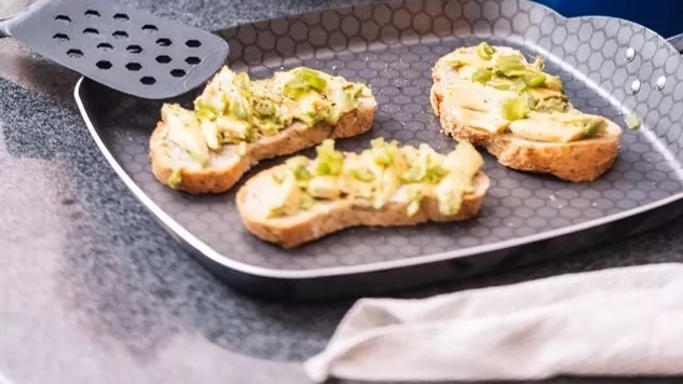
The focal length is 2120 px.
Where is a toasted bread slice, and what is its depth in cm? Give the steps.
Position in the image: (359, 194)
Opposite edges: (238, 209), (487, 179)
Size in the image = sqrt((487 - 238)^2 + (209 - 179)^2) = 251 px
Physical size ≈ 9.8 cm
Depth = focal length * physical size / size in the image = 2120 * 9.8 / 251 = 82.8 cm
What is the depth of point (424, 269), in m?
0.81
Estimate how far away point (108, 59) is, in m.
0.91
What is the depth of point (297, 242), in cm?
82.2
